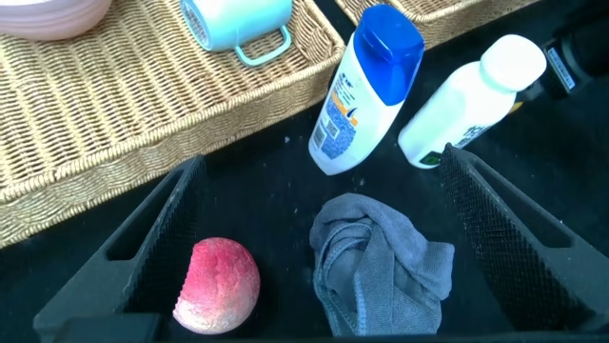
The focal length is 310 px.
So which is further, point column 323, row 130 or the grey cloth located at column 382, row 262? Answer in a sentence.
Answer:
For point column 323, row 130 versus the grey cloth located at column 382, row 262, the deeper object is point column 323, row 130.
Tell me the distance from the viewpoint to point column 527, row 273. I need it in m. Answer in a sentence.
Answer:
Point column 527, row 273 has a depth from the camera of 0.075 m.
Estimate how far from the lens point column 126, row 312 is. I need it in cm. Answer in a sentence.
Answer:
The distance between the lens and point column 126, row 312 is 6.3 cm.
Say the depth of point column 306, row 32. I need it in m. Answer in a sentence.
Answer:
Looking through the camera, point column 306, row 32 is about 0.340 m away.
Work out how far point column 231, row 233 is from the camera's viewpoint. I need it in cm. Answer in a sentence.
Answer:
The distance between the lens and point column 231, row 233 is 27.9 cm.
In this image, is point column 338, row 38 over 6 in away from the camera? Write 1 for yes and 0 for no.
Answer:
1
